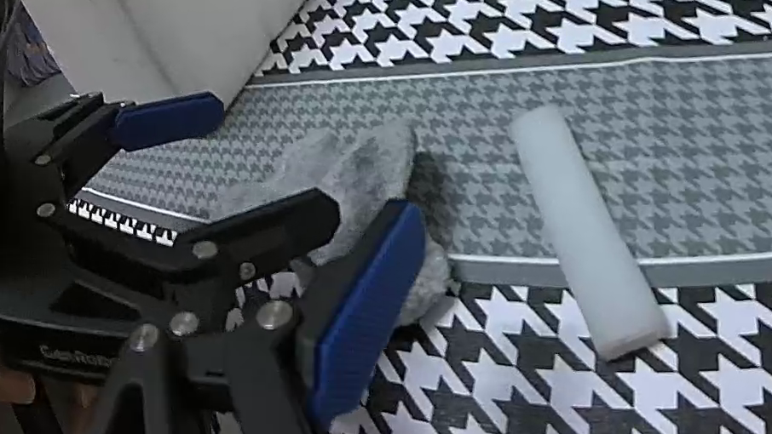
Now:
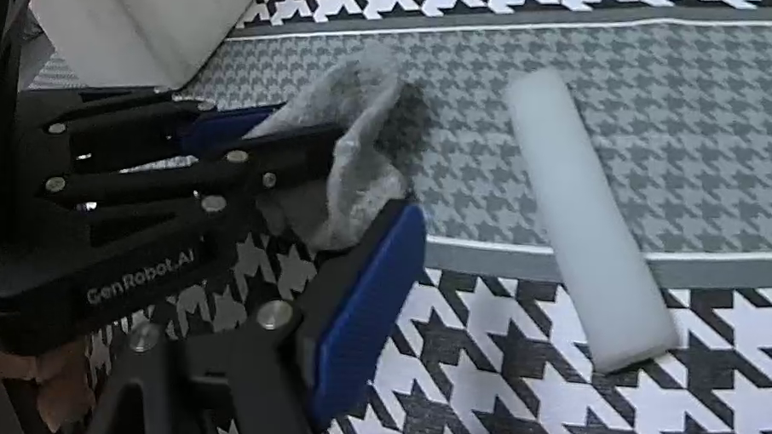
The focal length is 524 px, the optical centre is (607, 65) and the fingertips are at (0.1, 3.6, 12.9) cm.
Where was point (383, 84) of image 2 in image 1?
[398, 126]
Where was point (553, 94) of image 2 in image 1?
[553, 128]
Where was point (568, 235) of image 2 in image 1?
[570, 246]
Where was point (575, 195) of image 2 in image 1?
[575, 212]
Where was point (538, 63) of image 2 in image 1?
[538, 101]
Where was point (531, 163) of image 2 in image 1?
[536, 188]
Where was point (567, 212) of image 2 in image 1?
[568, 227]
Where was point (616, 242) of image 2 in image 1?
[612, 250]
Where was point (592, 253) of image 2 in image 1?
[591, 260]
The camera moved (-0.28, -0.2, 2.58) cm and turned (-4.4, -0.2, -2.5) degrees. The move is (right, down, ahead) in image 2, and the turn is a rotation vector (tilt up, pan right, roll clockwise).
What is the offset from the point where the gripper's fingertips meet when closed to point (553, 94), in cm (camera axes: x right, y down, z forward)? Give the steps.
In image 1: (553, 128)
Lens distortion: small
Corrected for the turn = (553, 128) rotated by (4.4, 0.2, 2.5) degrees = (553, 85)
Parallax in y = 85 - 94 = -9 px, too small to triangulate
Depth ~ 17.4 cm
Right of the camera = (x - centre x) * depth / focal length = (553 - 607) * 17.4 / 524 = -1.8 cm
Down from the camera = (y - centre y) * depth / focal length = (94 - 65) * 17.4 / 524 = 1.0 cm
From the fingertips = (right, down, depth) - fingertips = (-1.8, 1.0, 17.4) - (0.1, 3.6, 12.9) = (-1.9, -2.6, 4.5) cm
Is that point where the fingertips would close? no
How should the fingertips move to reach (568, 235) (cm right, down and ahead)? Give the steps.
In image 1: (570, 246)
Lens distortion: too large to triangulate
Depth ~ 13.8 cm
Right of the camera ~ -1.1 cm
Down from the camera ~ 4.7 cm
From the fingertips = (right, down, depth) - fingertips = (-1.1, 4.7, 13.8) - (0.1, 3.6, 12.9) = (-1.2, 1.1, 0.9) cm
Is that point where the fingertips would close? maybe
